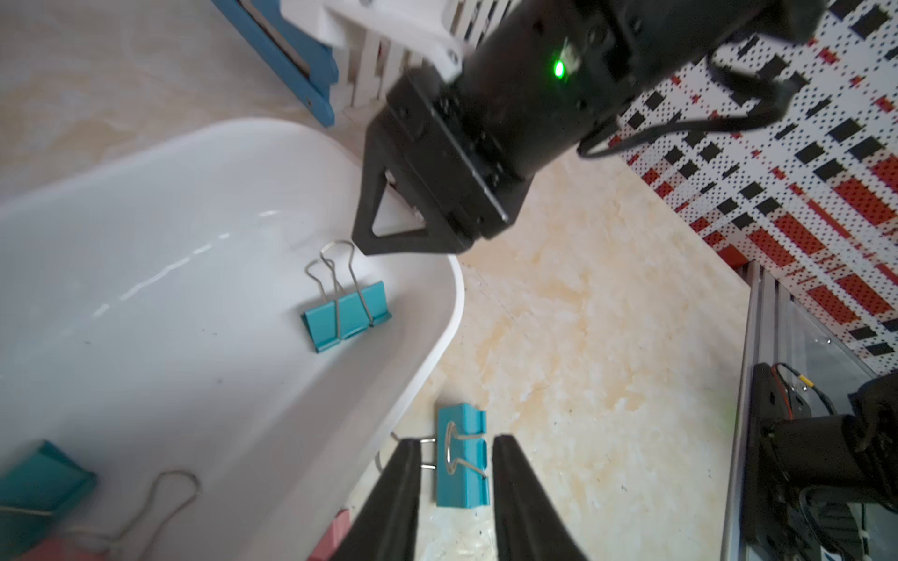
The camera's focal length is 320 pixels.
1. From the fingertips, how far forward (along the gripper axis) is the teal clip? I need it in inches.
2.2 in.
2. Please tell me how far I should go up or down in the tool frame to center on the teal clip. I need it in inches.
3.2 in down.
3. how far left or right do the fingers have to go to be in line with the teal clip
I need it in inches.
0.2 in right.
